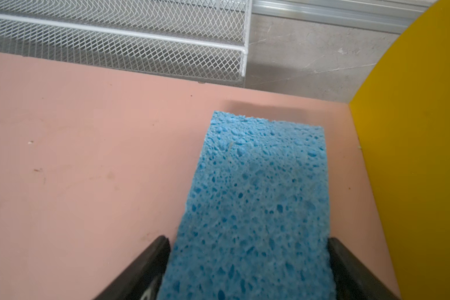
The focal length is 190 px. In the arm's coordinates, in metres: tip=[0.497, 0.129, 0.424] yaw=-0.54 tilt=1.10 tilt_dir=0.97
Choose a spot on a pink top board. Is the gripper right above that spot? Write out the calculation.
Pink top board: pixel (93, 136)
Going straight down, the gripper lands at: (243, 249)
Gap right in the image ≈ -0.099 m
Gap up in the image ≈ 0.061 m
Image right, in the arm's axes = (cos(yaw), sin(yaw)) = (cos(-0.54), sin(-0.54)) = (0.858, -0.514)
Image up, in the arm's axes = (-sin(yaw), cos(yaw)) = (0.514, 0.858)
Move = gap right × image right + gap up × image up = -0.099 × (0.858, -0.514) + 0.061 × (0.514, 0.858) = (-0.054, 0.103) m
New position = tip + move = (0.497, 0.129) + (-0.054, 0.103) = (0.443, 0.232) m
Length of the move = √((-0.054)² + 0.103²) = 0.116 m
Lined up (within 0.02 m)? 0.116 ≥ 0.02, so no
